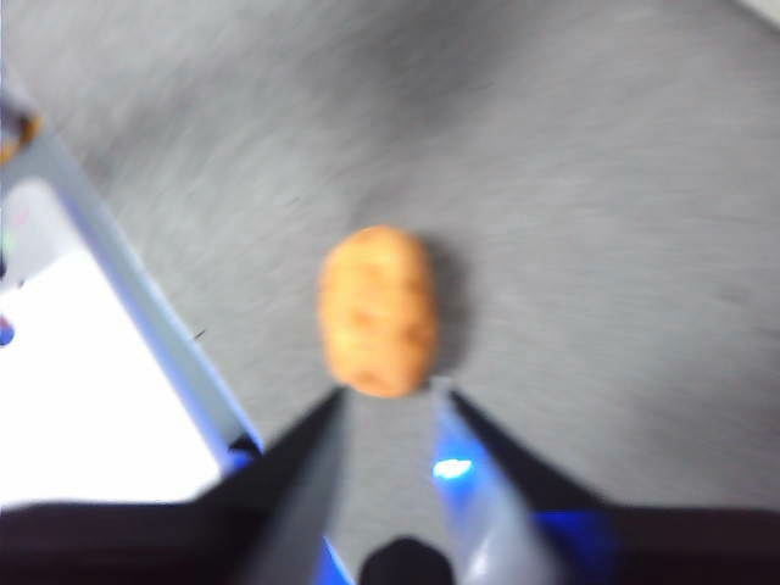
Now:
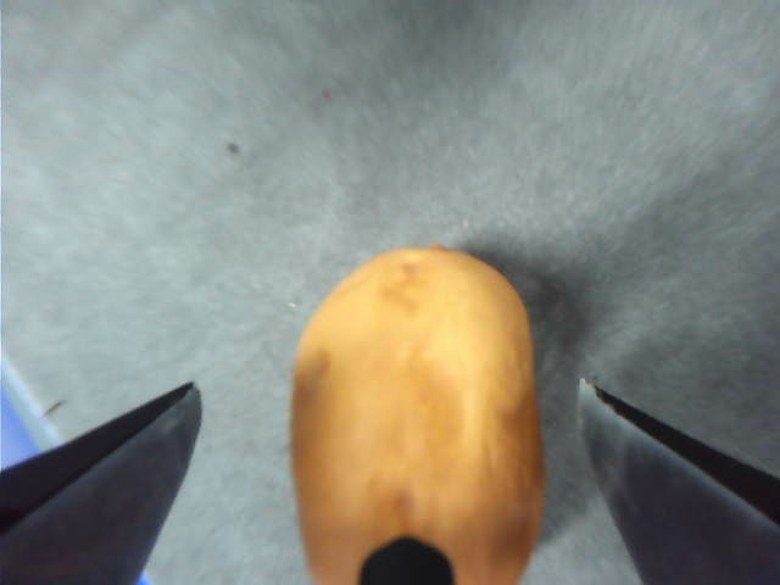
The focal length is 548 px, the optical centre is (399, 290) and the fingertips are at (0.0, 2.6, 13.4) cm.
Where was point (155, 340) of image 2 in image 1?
[252, 295]
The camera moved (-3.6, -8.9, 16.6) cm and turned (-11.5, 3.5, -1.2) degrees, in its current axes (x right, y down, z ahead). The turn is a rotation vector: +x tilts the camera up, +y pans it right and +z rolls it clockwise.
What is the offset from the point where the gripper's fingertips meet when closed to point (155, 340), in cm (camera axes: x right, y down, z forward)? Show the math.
Same point in image 1: (252, 295)
Lens distortion: small
With the camera's turn undone = (252, 295) rotated by (11.5, -3.5, 1.2) degrees = (213, 179)
Parallax in y = 179 - 340 = -161 px
Pixels from centre = 179 - 290 = -111 px
Depth = (focal length * move down - pixels from centre * move ahead) / parallax = (548 * (-8.9) - (-111) * 16.6) / (-161) = (-4877.2 - (-1842.6)) / (-161) = -3034.6 / (-161) = 18.8 cm
Right of the camera = (x - centre x) * depth / focal length = (155 - 399) * 18.8 / 548 = -8.4 cm
Down from the camera = (y - centre y) * depth / focal length = (340 - 290) * 18.8 / 548 = 1.7 cm
Offset = (right, down, depth) - fingertips = (-8.4, 1.7, 18.8) - (0.0, 2.6, 13.4) = (-8.4, -0.9, 5.4) cm
Is that point where the fingertips would close? no
